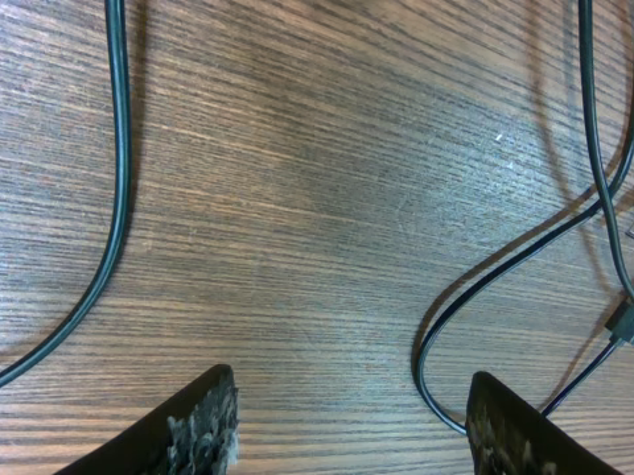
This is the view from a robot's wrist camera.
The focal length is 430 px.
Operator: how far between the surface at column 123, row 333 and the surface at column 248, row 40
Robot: 8.7 cm
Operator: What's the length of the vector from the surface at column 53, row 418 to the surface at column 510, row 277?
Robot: 16.1 cm
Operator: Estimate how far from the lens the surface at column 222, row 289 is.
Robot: 13.0 cm
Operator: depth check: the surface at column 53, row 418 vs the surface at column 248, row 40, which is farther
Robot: the surface at column 53, row 418
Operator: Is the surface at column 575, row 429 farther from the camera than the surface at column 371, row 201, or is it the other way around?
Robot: the surface at column 575, row 429
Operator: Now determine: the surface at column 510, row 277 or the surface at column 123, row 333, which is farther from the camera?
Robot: the surface at column 510, row 277
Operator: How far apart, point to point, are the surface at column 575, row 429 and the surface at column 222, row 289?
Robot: 21.9 cm
